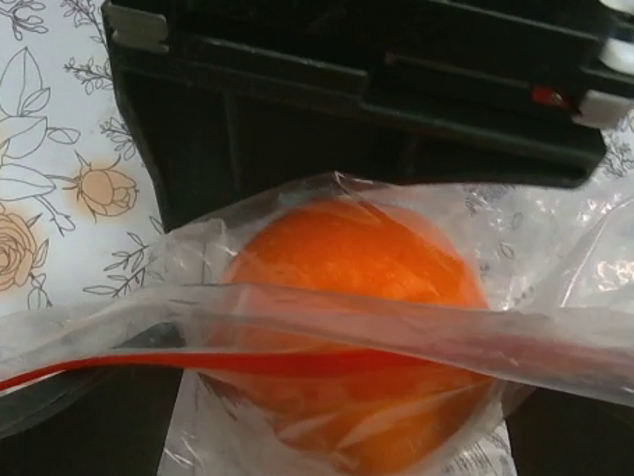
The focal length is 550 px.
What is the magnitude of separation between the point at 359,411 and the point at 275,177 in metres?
0.061

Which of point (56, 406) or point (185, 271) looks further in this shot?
point (185, 271)

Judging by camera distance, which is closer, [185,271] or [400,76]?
[400,76]

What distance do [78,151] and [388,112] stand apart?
5.06 inches

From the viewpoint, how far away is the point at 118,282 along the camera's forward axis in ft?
0.590

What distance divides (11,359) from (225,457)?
2.84 inches

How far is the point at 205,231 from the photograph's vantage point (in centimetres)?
17.1

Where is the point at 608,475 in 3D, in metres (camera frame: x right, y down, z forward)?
(0.046, 0.037, 0.082)

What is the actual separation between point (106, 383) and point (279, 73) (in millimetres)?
66

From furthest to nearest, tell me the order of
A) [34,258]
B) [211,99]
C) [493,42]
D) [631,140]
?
[631,140], [34,258], [211,99], [493,42]

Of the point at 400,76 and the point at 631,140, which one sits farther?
the point at 631,140

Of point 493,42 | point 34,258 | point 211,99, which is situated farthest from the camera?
point 34,258

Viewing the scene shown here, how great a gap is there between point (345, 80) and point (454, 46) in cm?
2.0

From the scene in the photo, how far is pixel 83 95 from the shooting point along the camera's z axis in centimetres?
19.5

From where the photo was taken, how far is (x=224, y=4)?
90 mm

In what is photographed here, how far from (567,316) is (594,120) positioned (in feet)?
0.334

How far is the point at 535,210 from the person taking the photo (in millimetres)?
198

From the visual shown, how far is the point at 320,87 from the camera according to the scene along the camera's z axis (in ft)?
0.330

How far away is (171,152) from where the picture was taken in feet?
0.450

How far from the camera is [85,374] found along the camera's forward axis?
103 mm

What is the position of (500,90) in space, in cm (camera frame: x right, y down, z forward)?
(3.2, -2.6, 9.6)

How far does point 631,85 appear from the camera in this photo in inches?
3.50

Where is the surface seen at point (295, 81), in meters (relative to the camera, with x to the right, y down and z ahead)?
(-0.004, -0.028, 0.100)
